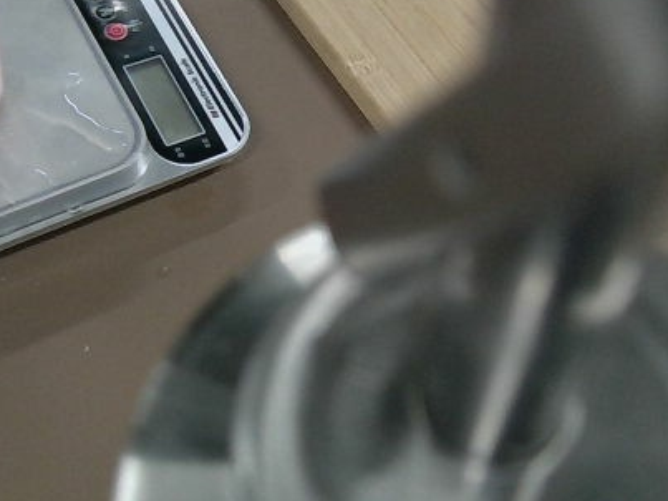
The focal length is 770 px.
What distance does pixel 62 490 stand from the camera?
31.9 cm

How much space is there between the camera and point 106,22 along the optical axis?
15.99 inches

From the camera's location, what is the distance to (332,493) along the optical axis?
0.586 feet

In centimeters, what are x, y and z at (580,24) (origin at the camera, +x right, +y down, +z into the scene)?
(3.8, -3.5, 11.9)

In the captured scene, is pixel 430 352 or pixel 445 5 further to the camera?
pixel 445 5

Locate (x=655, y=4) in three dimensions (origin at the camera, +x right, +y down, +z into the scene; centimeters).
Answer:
(4.7, -3.6, 11.3)

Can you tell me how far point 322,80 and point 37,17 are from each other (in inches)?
5.98

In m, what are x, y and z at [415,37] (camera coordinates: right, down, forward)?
(0.046, -0.121, 0.437)

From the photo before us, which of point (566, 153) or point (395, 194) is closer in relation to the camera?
point (566, 153)

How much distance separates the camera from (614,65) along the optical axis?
0.391ft

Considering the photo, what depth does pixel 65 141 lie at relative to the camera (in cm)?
35.1

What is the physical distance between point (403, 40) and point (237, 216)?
14.2 cm

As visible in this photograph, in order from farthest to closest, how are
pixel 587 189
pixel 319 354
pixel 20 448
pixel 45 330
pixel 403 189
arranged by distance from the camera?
pixel 45 330 > pixel 20 448 > pixel 319 354 > pixel 403 189 > pixel 587 189

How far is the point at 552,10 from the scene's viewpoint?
121mm

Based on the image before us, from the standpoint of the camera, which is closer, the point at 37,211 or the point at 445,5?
the point at 37,211

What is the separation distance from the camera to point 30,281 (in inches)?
14.12

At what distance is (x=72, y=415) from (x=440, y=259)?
8.96 inches

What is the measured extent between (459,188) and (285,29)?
32.3cm

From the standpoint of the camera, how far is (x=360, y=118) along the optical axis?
16.75 inches

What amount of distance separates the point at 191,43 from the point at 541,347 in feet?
0.977

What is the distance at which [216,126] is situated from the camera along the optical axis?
38.6 cm

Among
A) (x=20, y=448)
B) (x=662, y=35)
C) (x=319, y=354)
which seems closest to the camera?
(x=662, y=35)
